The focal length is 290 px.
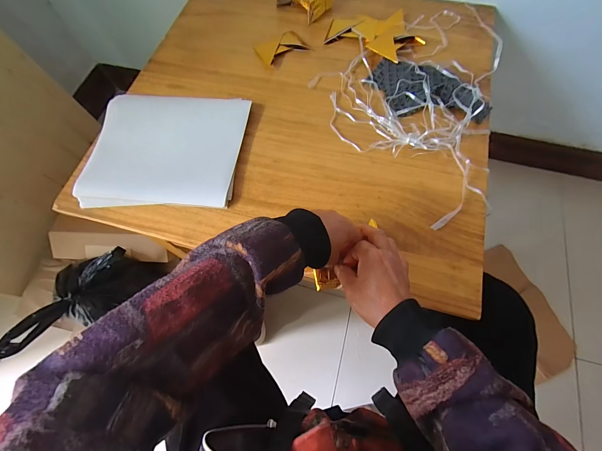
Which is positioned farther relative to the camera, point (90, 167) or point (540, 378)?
point (540, 378)

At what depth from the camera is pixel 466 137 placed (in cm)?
48.9

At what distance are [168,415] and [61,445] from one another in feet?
0.21

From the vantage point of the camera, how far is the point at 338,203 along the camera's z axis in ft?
1.51

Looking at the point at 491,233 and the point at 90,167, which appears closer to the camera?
the point at 90,167

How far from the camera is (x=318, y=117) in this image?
529 millimetres

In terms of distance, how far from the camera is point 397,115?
1.647 feet

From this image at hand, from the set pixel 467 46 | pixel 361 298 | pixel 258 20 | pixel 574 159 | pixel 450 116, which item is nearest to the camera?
pixel 361 298

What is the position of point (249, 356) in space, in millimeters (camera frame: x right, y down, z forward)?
(-77, 197, 445)

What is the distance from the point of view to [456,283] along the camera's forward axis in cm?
40.6

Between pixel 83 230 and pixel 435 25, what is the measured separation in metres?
0.99

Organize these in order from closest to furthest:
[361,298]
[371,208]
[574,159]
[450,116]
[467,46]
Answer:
[361,298] < [371,208] < [450,116] < [467,46] < [574,159]

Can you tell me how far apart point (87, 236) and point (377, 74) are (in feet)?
2.78

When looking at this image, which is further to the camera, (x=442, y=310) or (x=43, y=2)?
(x=43, y=2)

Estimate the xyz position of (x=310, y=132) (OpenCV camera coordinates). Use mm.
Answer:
(18, -165, 520)

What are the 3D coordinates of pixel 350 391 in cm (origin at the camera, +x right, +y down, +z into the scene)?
(12.8, 42.4, 75.4)

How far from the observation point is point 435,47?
0.57 meters

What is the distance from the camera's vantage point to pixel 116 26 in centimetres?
109.9

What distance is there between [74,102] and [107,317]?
1.08 metres

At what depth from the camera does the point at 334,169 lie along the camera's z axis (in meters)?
0.49

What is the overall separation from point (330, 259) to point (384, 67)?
0.42m

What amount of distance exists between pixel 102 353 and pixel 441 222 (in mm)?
426

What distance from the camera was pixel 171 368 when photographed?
211 millimetres
